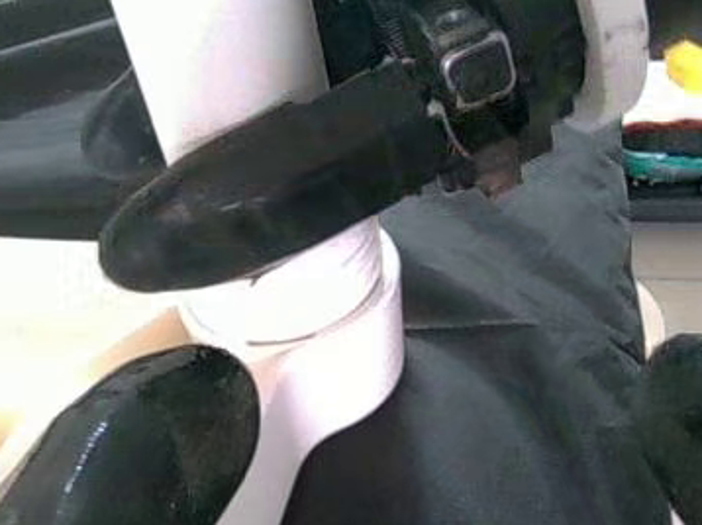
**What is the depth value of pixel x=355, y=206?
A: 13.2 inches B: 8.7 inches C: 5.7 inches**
C

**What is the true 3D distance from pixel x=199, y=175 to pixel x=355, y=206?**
1.1 inches

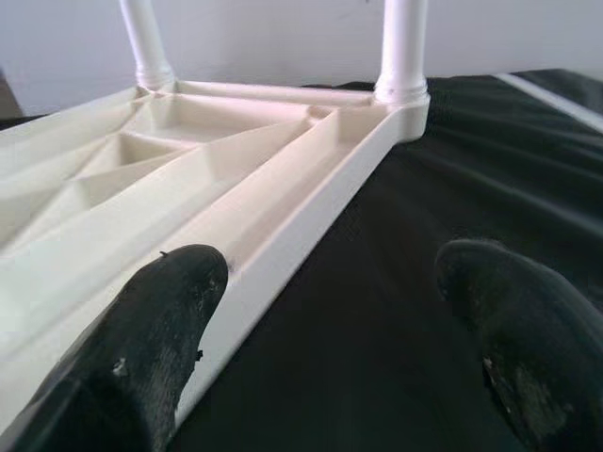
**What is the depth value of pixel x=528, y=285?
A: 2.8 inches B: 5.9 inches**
A

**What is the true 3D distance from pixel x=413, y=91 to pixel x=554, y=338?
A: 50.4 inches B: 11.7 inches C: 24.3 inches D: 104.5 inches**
B

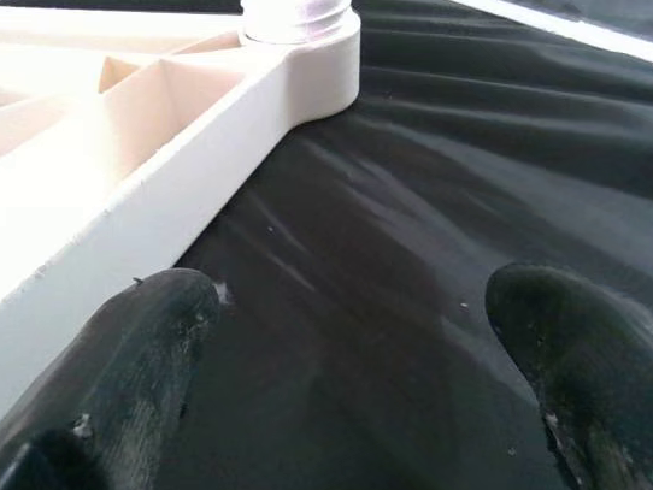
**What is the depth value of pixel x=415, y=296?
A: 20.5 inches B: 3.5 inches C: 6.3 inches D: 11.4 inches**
C

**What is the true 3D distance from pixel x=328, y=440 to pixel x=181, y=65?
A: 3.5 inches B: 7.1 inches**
B

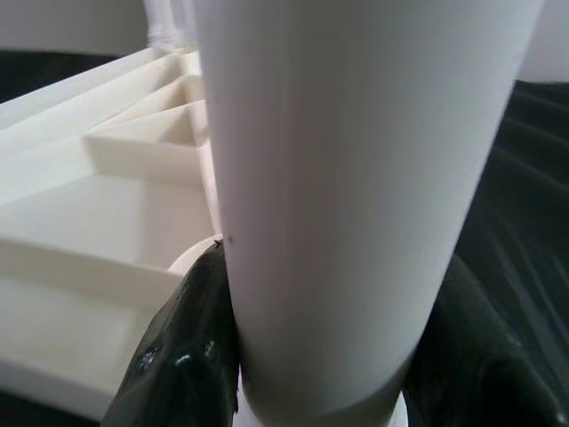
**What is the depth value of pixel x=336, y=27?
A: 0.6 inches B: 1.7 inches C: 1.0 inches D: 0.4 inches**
B

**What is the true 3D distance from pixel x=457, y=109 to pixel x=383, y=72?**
0.5 inches

